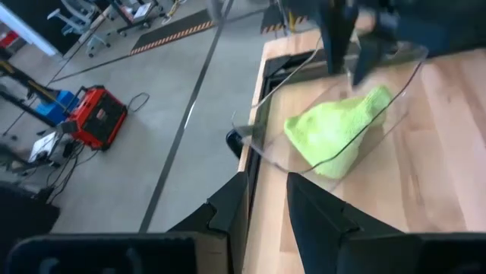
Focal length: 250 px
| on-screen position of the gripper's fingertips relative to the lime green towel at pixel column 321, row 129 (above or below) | below |
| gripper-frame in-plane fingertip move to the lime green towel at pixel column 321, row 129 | right by 10.2 cm; down by 5.6 cm |
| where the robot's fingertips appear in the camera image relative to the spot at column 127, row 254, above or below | above |
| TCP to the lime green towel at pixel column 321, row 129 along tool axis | 25.1 cm |
